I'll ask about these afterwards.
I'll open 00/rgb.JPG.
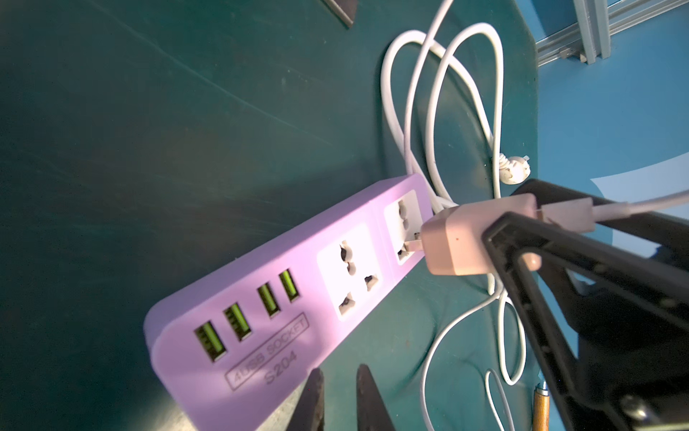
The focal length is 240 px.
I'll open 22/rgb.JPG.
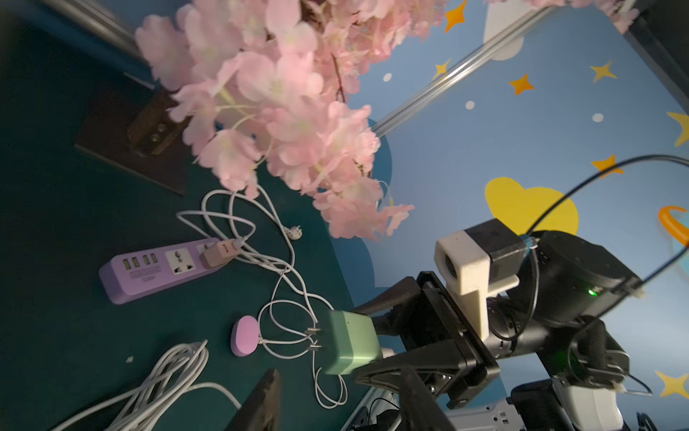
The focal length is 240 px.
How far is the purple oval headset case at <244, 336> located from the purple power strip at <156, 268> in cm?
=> 16.0
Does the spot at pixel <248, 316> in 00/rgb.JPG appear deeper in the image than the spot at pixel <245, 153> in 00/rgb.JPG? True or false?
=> False.
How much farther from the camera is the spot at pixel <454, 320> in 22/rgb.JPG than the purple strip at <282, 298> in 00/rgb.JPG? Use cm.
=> 11.7
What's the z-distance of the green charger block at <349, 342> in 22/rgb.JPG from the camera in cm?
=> 17.2
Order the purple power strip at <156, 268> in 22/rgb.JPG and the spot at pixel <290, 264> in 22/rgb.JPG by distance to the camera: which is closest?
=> purple power strip at <156, 268> in 22/rgb.JPG
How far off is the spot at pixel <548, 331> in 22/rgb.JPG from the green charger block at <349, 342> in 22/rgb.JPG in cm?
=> 19.9
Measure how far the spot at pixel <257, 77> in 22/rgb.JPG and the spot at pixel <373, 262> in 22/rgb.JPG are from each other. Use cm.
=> 74.3
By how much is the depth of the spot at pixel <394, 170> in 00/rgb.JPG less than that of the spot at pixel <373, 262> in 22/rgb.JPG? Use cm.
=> 65.8
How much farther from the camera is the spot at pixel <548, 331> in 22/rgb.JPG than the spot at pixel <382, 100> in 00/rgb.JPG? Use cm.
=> 5.9
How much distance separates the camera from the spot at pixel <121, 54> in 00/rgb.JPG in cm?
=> 8.4
